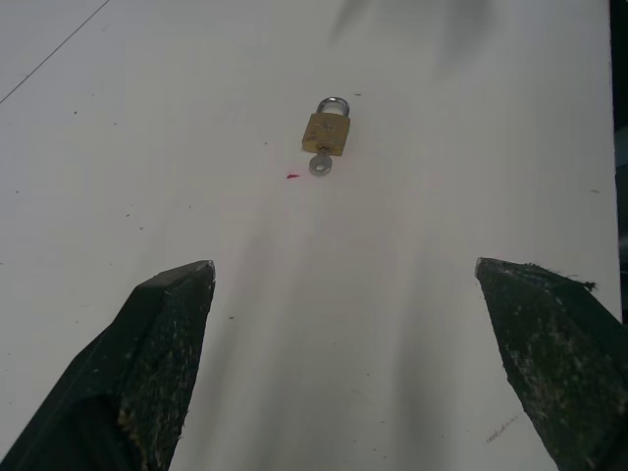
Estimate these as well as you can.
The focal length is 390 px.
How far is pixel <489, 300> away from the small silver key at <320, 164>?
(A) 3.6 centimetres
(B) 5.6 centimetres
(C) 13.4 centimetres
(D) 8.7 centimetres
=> C
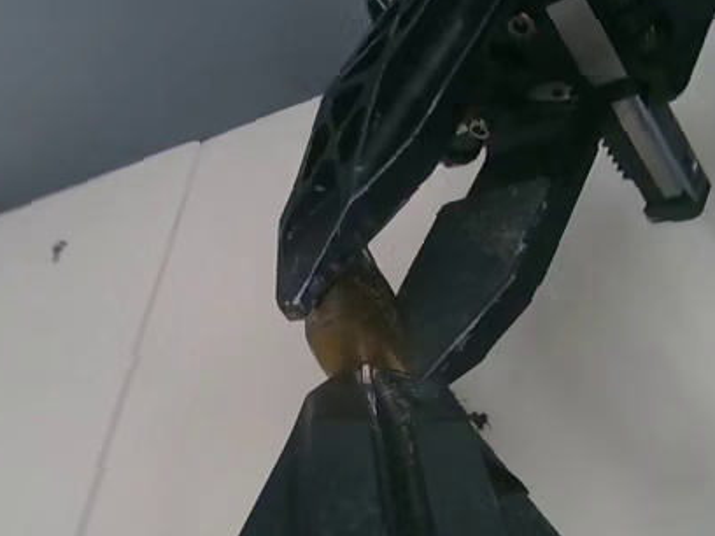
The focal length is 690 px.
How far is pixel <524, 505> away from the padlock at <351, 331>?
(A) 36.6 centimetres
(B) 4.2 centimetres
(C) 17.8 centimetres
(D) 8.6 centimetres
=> B
